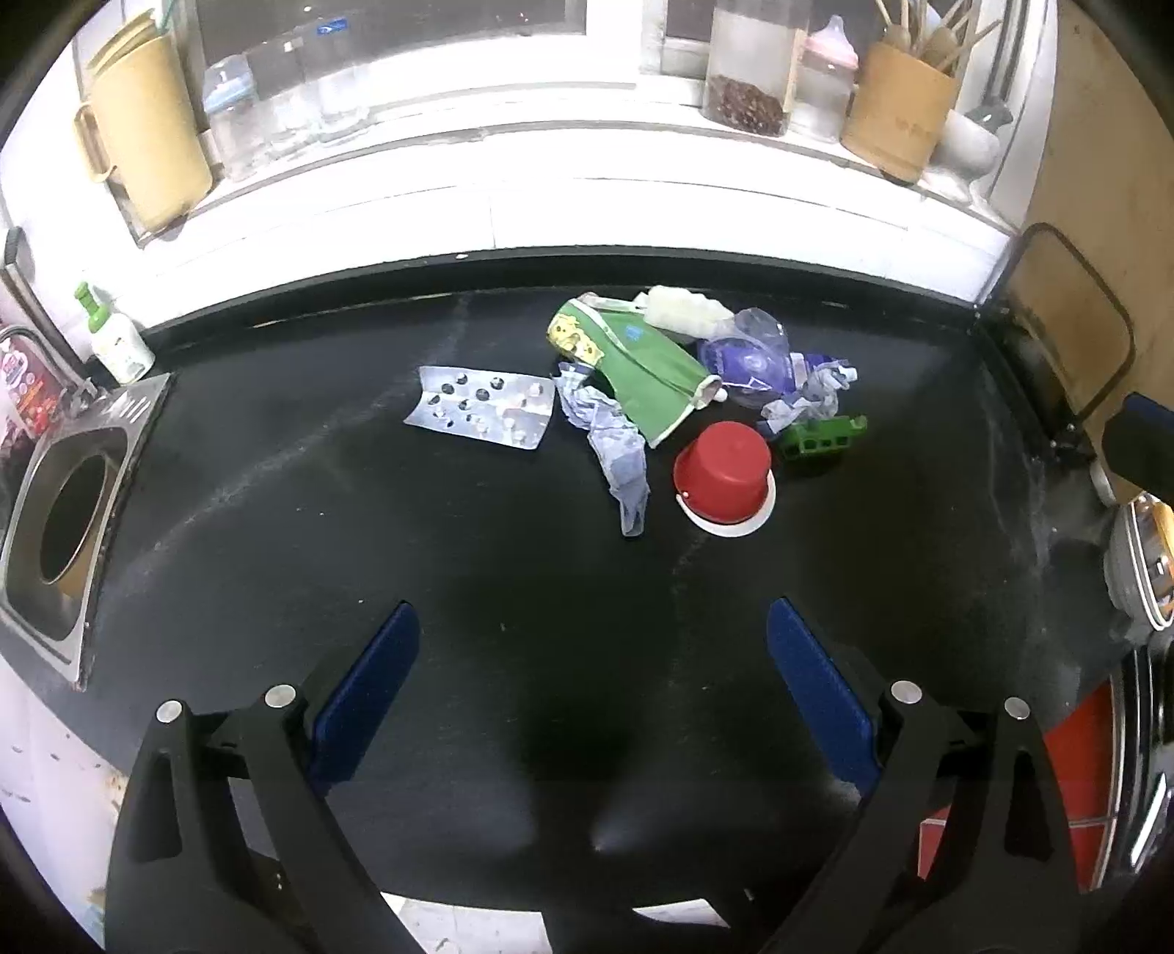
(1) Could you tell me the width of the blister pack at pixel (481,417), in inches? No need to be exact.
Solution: 2
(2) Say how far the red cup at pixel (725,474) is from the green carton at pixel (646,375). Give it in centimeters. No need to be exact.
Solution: 10
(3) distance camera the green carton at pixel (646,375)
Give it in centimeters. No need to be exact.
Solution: 32
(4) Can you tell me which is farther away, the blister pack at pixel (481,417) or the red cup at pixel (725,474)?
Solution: blister pack
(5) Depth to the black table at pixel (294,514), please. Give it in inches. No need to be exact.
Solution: 12
